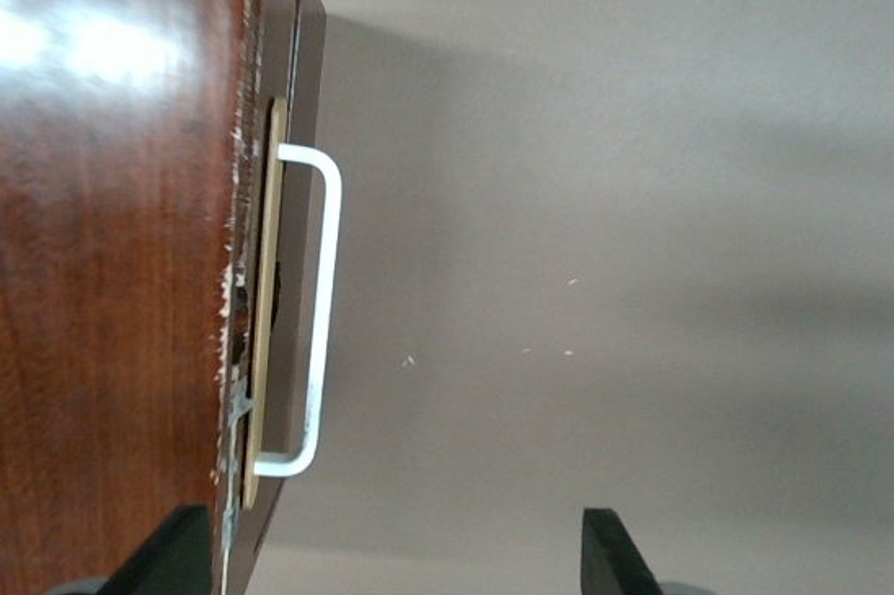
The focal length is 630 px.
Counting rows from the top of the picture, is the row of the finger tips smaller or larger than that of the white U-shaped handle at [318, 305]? The row number is larger for the finger tips.
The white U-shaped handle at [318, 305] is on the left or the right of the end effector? I'd say left.
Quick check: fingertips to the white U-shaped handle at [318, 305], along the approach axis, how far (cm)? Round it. Around 15 centimetres to go.
